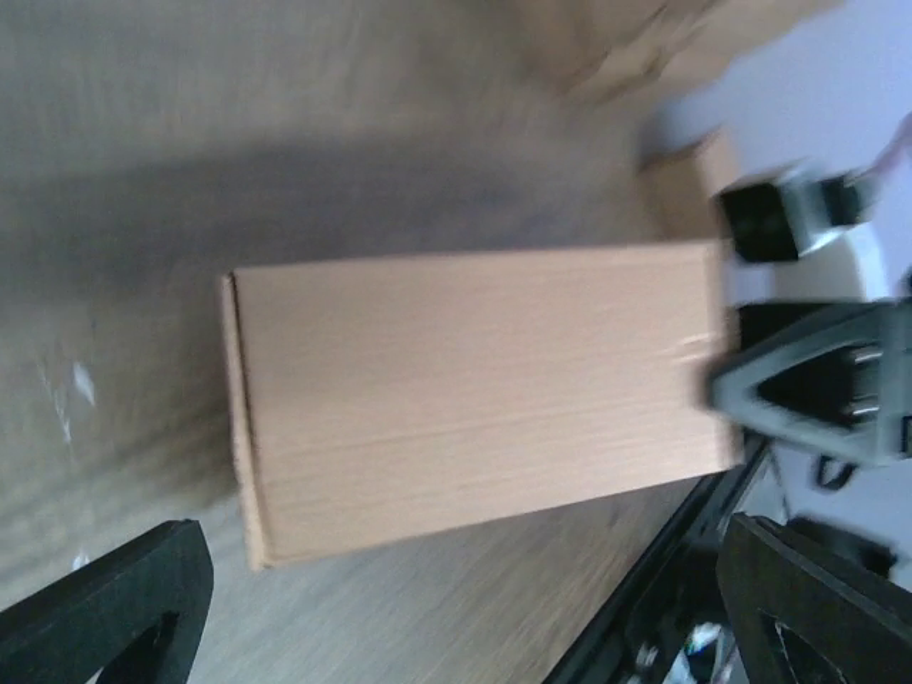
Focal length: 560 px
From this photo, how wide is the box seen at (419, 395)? 8.9 cm, roughly.
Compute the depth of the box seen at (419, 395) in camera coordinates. It's about 17.8 cm away.
